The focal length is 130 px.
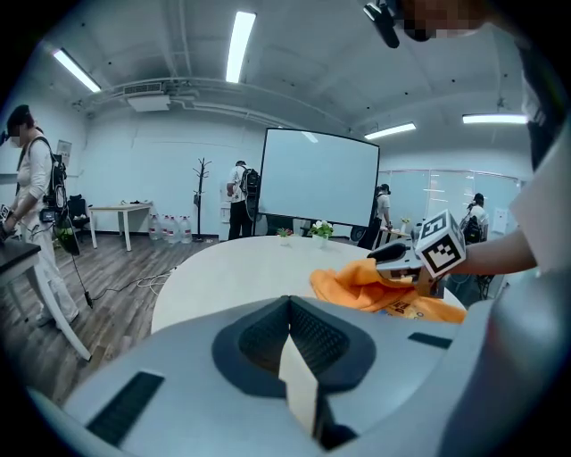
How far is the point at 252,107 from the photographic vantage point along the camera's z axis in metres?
2.431

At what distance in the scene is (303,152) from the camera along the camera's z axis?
1188 millimetres

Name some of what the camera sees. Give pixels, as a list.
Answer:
- ceiling [238, 45]

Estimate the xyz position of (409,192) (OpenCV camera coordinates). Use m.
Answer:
(3.130, -0.961, 2.633)

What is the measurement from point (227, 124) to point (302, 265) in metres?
3.560

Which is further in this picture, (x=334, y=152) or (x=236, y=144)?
(x=236, y=144)

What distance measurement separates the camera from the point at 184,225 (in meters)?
2.385

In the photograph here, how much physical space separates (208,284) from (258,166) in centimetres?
315.9

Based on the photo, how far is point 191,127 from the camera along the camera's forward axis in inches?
86.03

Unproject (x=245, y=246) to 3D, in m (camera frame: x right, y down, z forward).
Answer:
(-0.185, 0.077, 0.602)

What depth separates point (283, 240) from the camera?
2.249ft

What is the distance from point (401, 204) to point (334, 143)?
3.054m

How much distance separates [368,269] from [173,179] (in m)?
3.473

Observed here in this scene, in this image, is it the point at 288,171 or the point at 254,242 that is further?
the point at 288,171

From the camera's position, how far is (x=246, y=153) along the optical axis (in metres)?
2.800

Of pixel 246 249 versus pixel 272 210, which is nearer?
pixel 246 249

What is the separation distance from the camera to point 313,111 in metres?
2.725

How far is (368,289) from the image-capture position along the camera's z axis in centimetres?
28.6
